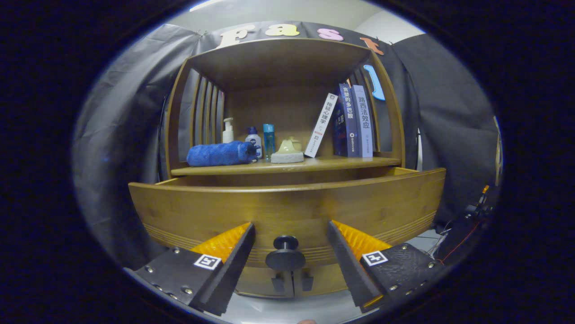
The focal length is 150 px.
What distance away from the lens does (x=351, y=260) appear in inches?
2.81

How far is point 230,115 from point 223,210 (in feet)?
1.93

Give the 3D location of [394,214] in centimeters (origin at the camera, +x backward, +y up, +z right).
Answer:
(-15.4, -7.3, 14.0)

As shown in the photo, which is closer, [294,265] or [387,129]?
[294,265]

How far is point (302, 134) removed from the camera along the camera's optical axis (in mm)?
612

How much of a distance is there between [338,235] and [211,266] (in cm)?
10.3

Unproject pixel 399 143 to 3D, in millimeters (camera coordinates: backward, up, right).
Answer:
(-271, 65, 254)

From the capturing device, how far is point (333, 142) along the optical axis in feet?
1.92

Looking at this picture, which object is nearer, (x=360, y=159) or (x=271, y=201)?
(x=271, y=201)

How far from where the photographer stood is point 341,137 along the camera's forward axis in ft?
1.50

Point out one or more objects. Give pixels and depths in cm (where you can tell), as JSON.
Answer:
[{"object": "round dark knob", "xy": [286, 256], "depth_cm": 11.0}, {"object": "rolled blue towel", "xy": [220, 154], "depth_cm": 31.6}, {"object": "small dark-capped bottle", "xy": [254, 140]}, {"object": "white pump bottle", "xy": [228, 131], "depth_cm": 51.7}, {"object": "drawer", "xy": [287, 207], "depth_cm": 14.4}, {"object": "countertop", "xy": [314, 164], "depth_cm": 27.6}]

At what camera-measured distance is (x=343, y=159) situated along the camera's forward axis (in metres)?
0.34

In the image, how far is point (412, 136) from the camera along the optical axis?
0.70 m

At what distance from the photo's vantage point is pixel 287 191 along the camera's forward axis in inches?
5.57

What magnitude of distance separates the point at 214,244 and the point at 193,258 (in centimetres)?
3.2

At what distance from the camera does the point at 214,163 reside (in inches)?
12.54

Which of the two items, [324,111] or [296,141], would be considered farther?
[296,141]

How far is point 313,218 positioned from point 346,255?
67 mm
